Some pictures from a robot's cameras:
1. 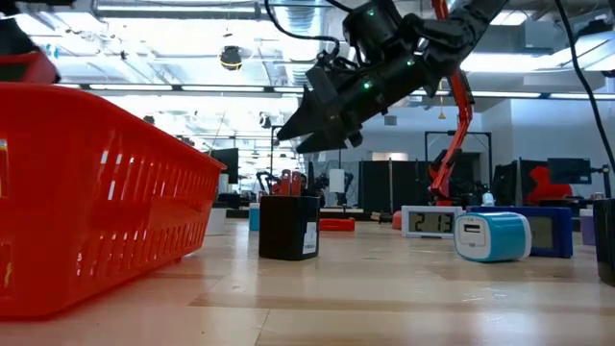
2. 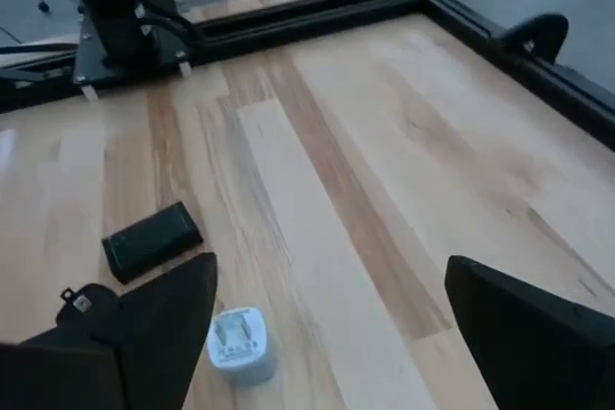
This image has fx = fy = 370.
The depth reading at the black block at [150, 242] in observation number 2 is 255 millimetres.
